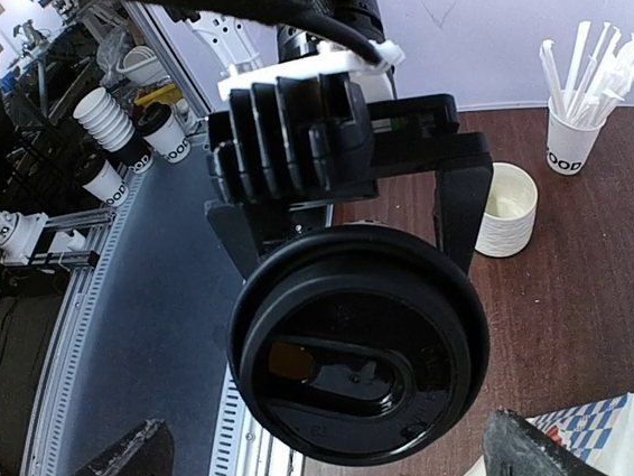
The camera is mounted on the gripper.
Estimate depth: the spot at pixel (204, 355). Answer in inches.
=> 20.6
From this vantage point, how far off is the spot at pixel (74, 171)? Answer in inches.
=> 28.3
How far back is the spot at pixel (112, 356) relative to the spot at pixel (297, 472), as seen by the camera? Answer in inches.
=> 6.6
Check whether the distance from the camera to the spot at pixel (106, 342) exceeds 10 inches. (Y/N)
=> Y
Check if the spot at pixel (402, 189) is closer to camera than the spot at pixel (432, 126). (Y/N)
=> N
